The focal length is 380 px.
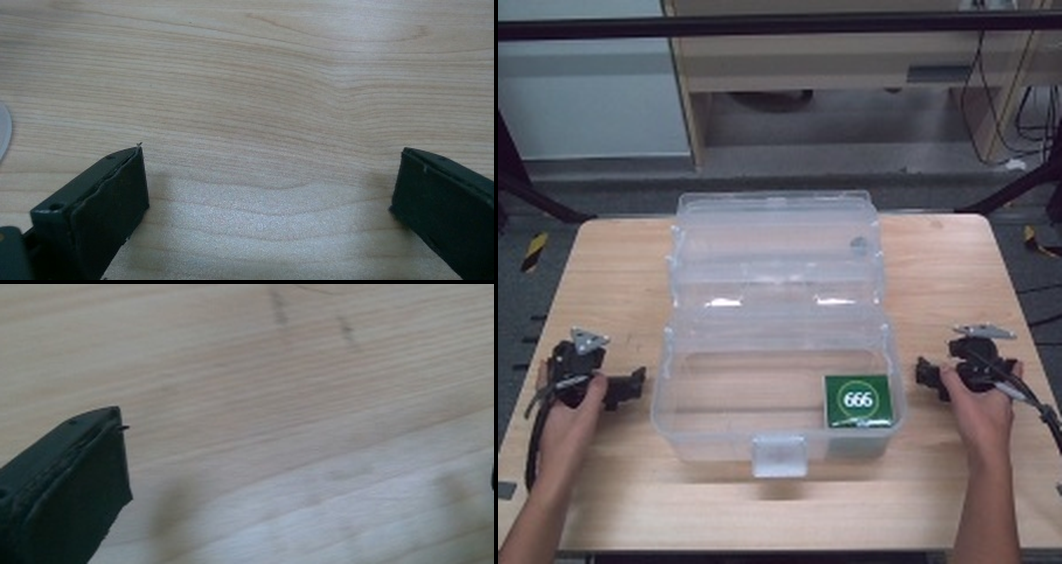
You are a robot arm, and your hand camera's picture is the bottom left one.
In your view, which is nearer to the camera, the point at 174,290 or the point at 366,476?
the point at 366,476

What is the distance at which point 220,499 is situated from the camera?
0.113m

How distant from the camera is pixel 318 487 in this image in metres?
0.111

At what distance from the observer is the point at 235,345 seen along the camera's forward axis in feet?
0.441

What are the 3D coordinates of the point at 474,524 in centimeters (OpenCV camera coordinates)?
(6.1, 2.7, 10.1)

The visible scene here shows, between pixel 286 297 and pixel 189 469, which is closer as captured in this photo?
pixel 189 469

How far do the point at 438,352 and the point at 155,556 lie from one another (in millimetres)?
108

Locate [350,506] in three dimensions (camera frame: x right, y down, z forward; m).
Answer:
(0.029, 0.023, 0.107)

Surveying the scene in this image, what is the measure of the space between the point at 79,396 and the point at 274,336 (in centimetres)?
7.1

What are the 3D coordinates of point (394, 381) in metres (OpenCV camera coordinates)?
(0.048, -0.014, 0.121)

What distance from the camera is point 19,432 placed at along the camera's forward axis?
132 mm

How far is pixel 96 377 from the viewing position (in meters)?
0.137

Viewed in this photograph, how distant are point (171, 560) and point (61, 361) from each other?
83mm

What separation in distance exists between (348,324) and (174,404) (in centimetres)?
6.6

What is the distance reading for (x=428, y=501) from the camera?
0.344 feet

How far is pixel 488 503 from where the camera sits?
0.103 m

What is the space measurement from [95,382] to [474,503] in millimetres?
125

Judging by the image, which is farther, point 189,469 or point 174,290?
point 174,290

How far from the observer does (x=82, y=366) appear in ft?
0.458

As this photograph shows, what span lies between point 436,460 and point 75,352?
128 millimetres

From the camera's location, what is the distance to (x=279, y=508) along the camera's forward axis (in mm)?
110
